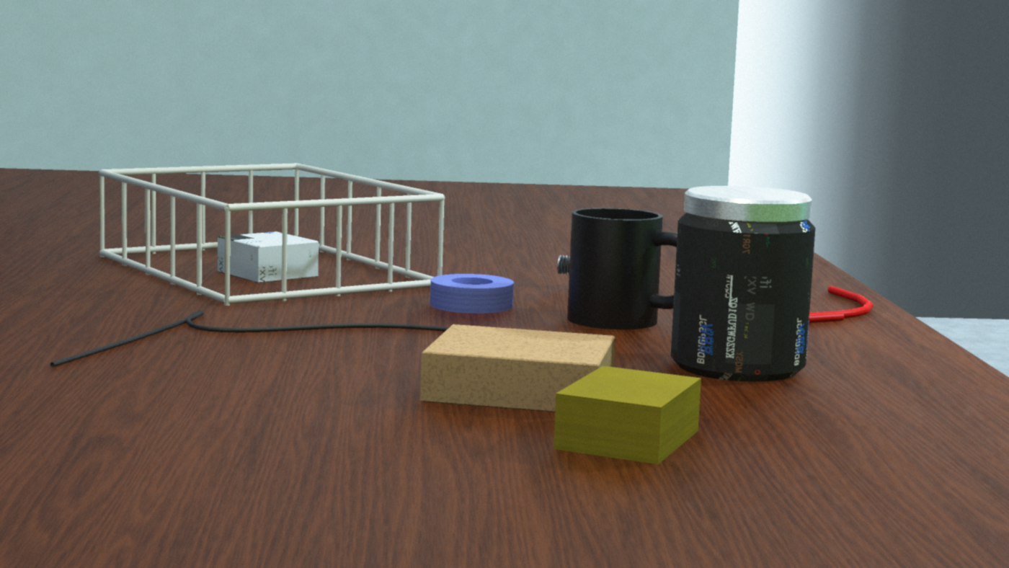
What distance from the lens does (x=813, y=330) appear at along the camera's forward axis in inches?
46.64

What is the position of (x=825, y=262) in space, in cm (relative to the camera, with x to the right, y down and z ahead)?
(30.3, -2.1, 151.4)

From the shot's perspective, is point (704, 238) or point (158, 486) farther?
point (704, 238)

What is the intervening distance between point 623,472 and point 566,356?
5.33 inches

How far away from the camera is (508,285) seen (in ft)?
4.00

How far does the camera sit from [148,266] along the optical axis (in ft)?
4.31

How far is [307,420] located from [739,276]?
289 millimetres

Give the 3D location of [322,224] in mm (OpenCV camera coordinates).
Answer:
(-165, -54, 1459)

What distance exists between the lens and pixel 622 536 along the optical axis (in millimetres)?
708

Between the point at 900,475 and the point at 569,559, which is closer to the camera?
the point at 569,559

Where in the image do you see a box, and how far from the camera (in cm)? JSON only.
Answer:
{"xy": [266, 256], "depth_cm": 129.7}

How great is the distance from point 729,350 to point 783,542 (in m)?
0.31

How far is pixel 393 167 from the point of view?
527.9 centimetres

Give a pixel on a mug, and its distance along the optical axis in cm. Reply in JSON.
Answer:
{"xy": [616, 268], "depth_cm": 115.4}

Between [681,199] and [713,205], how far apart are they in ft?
3.21

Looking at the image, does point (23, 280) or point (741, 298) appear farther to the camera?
point (23, 280)

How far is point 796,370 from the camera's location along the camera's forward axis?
1.02m

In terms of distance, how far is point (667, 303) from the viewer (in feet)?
3.81

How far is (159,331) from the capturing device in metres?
1.09
